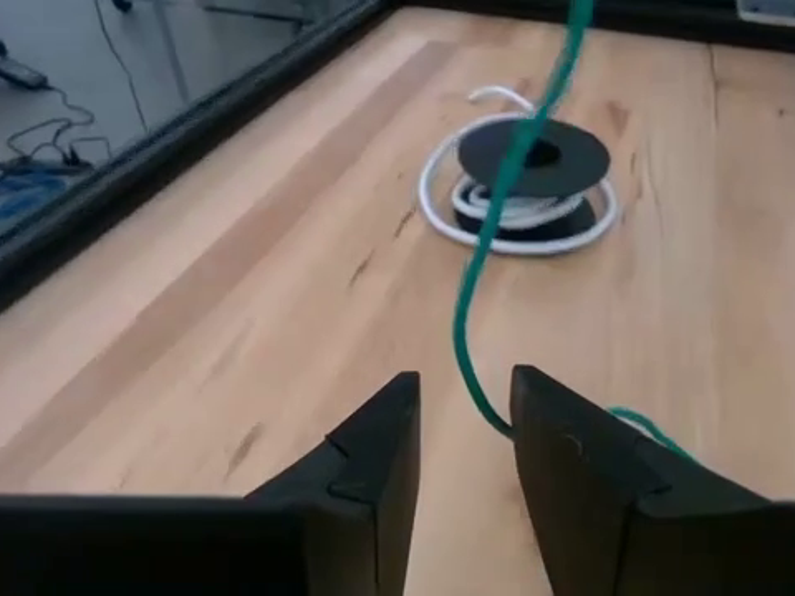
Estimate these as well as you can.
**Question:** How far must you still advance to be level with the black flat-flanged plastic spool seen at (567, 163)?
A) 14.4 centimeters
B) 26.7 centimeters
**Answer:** A)

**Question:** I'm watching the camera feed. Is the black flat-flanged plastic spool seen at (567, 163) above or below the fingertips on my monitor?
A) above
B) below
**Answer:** A)

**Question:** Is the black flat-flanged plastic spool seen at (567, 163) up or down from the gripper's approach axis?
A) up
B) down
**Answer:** A)

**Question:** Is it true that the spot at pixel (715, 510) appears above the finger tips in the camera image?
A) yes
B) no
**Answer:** B)

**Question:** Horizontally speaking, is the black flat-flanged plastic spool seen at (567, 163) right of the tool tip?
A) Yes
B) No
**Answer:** A)

